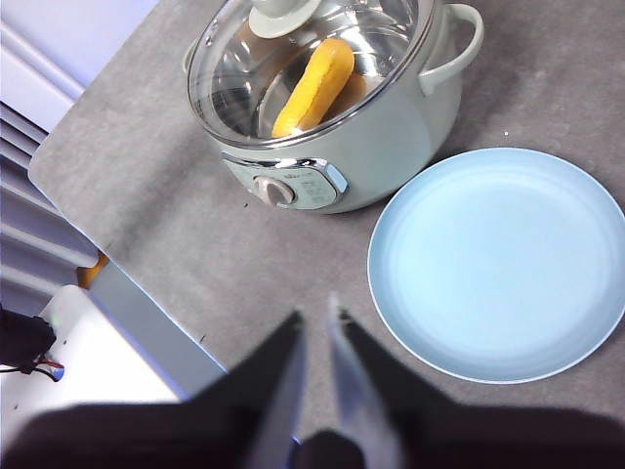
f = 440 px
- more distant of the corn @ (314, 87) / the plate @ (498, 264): The corn.
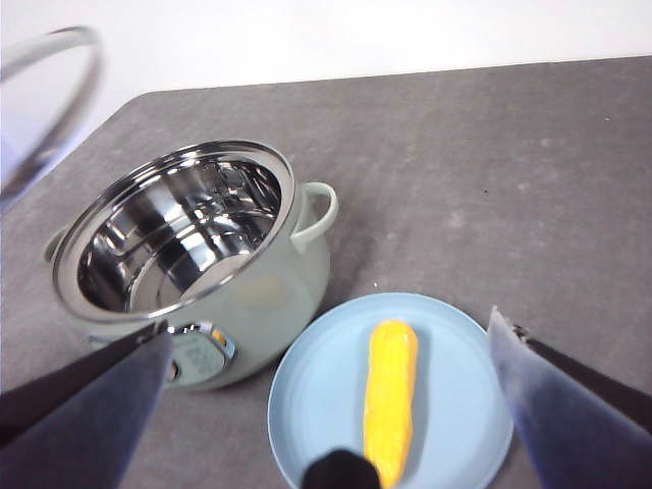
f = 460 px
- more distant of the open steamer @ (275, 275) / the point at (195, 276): The point at (195, 276).
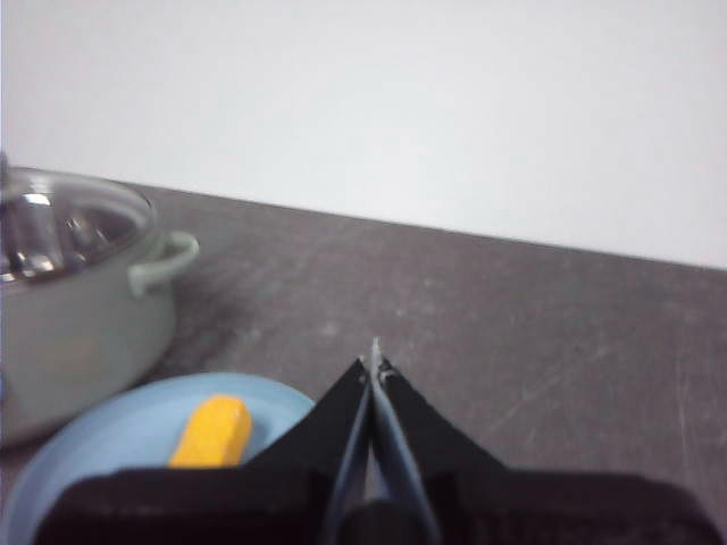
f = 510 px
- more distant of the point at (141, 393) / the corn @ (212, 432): The point at (141, 393).
